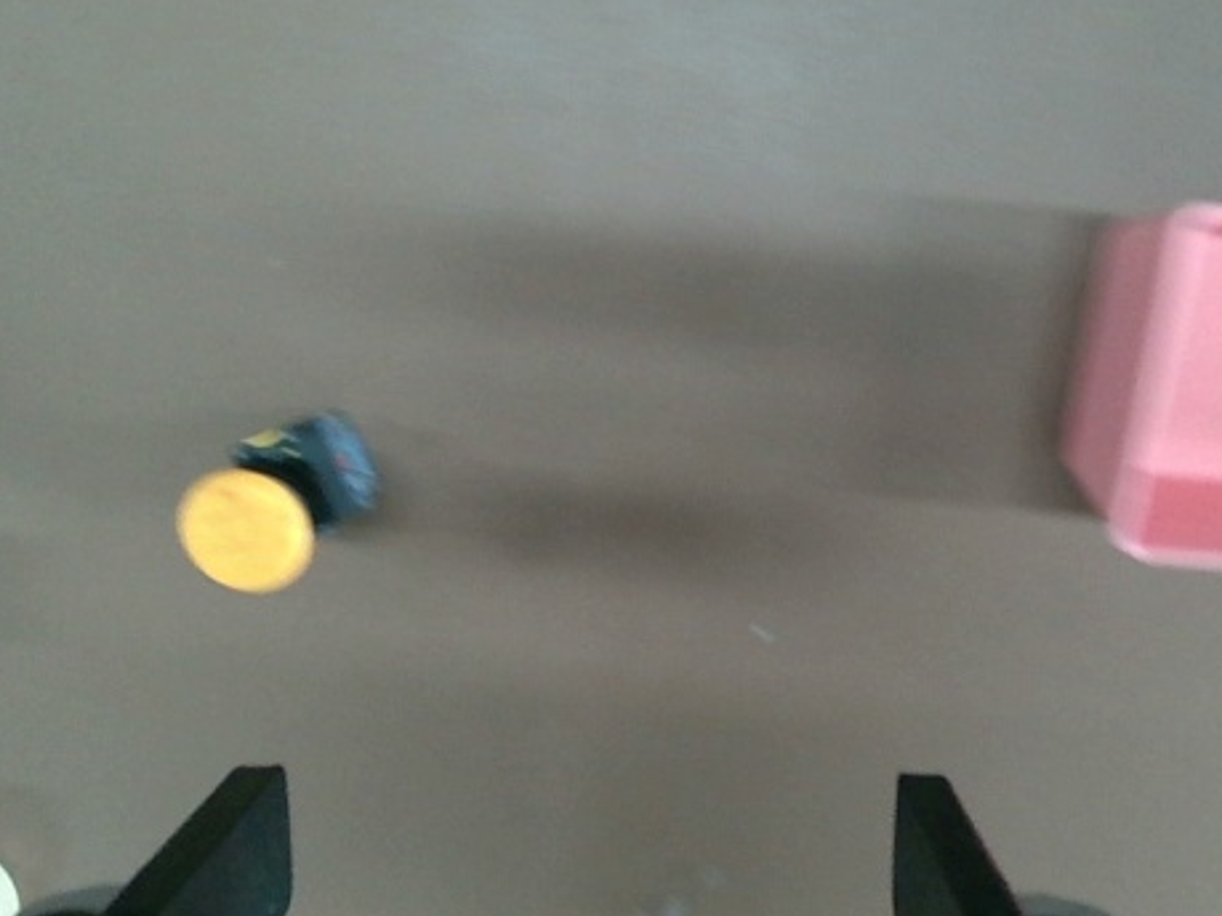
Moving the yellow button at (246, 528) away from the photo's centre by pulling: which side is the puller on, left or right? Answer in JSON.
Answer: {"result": "left"}
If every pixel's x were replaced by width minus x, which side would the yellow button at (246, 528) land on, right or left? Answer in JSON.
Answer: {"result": "right"}
